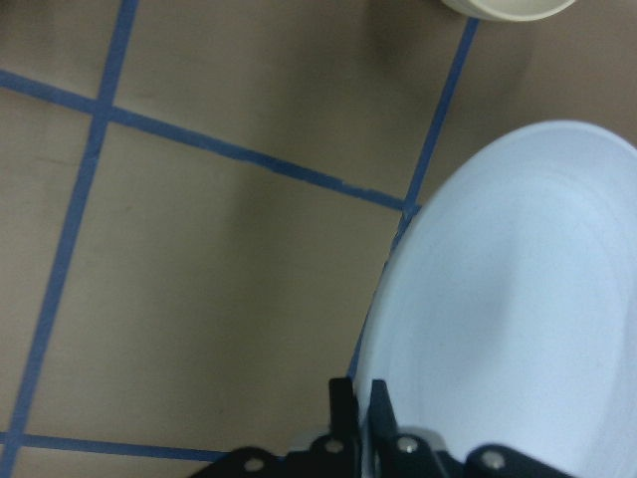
From the camera's viewpoint, the closer of the spot at (398, 357) and the spot at (111, 211) is the spot at (398, 357).
In camera coordinates, the spot at (19, 406) has a depth of 33.4 centimeters.
The spot at (34, 436) has a depth from the camera of 34.3 centimeters.
The spot at (154, 156) and the spot at (83, 207) sit about 5.9 centimeters from each other.
The spot at (83, 207) is at a depth of 31.6 centimeters.
Judging by eye, the spot at (154, 156) is 32.2 centimeters from the camera.
The estimated depth of the spot at (15, 116) from the camera is 29.1 centimeters.
